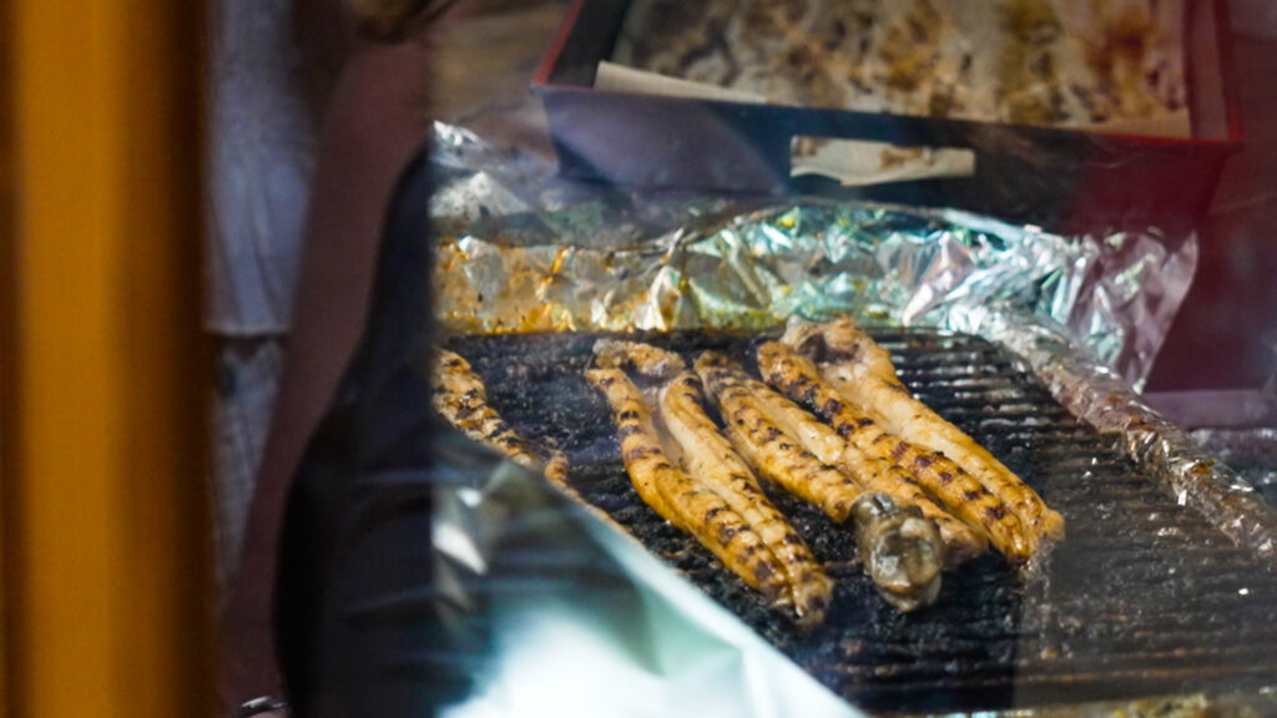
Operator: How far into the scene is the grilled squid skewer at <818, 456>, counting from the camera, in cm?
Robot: 73.8 centimetres
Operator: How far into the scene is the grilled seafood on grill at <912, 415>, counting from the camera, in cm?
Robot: 75.9 centimetres
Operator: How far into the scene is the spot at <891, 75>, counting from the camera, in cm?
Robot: 81.9 centimetres
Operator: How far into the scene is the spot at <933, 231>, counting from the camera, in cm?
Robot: 94.7 centimetres
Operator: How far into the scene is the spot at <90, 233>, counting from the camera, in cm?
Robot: 39.1 centimetres
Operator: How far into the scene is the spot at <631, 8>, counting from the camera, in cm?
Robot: 81.9 centimetres
